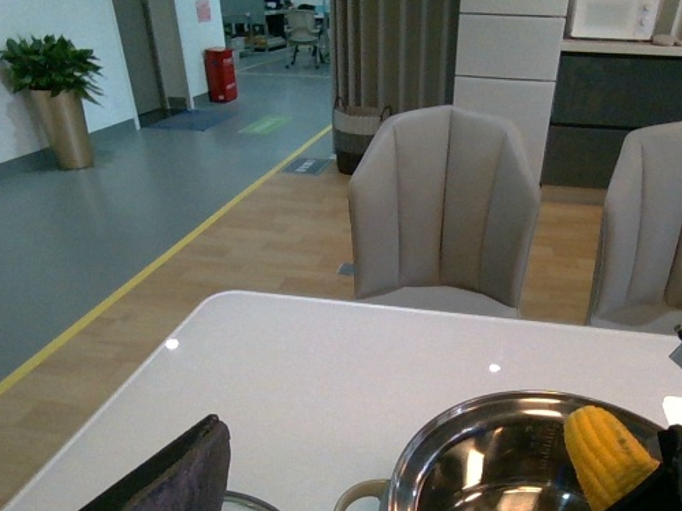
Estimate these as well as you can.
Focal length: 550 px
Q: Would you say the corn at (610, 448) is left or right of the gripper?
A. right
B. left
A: A.
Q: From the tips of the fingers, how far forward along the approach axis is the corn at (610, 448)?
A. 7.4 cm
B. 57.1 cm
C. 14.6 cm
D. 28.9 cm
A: C.
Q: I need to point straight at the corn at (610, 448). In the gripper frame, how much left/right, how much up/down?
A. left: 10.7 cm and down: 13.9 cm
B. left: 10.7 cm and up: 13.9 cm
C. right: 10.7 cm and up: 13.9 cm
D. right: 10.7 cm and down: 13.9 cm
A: D.
